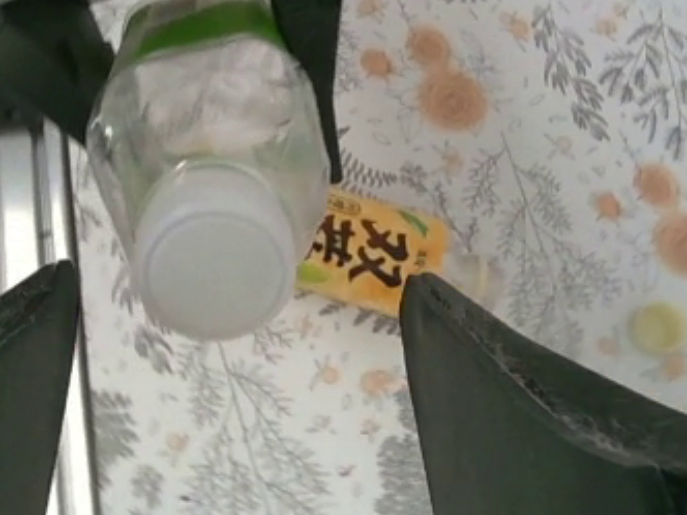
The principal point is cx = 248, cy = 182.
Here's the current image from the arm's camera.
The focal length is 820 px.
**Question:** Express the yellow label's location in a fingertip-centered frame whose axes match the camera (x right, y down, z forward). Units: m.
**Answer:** 0.068, 0.016, 0.292

